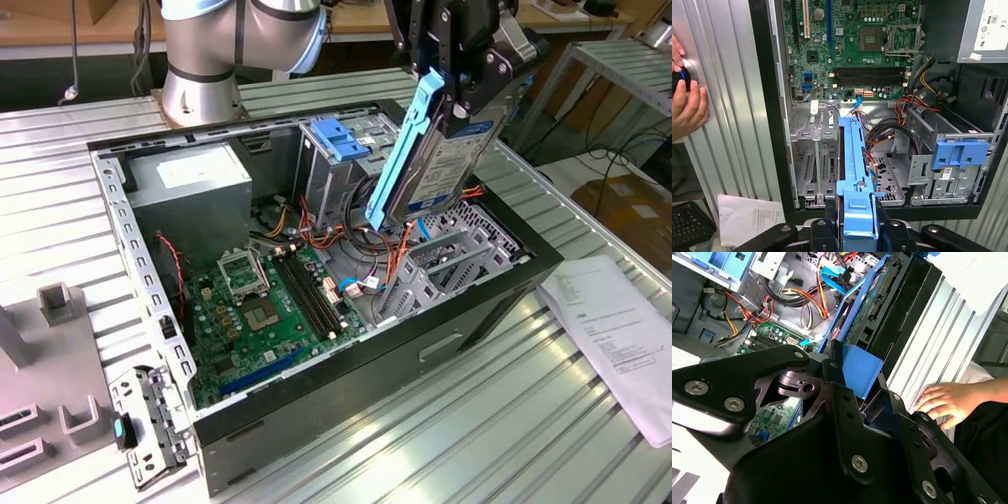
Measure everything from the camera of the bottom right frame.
Query: How much extra depth does the rail at (862, 372) have over pixel (840, 402) in centimetres?
Result: About 4.5 cm further away.
Query: is pixel (990, 437) nearer to camera compared to pixel (791, 484)
Result: no
Query: Is the distance from the camera to pixel (853, 398) greater than the distance to pixel (852, 382)?
Result: no
Query: Depth difference? pixel (1000, 447) vs. pixel (823, 391). Answer in centimetres.
Result: by 57.0 cm
Query: How far is it from the rail at (862, 372) over to pixel (853, 398) in centimetres?
Result: Looks like 4.0 cm.
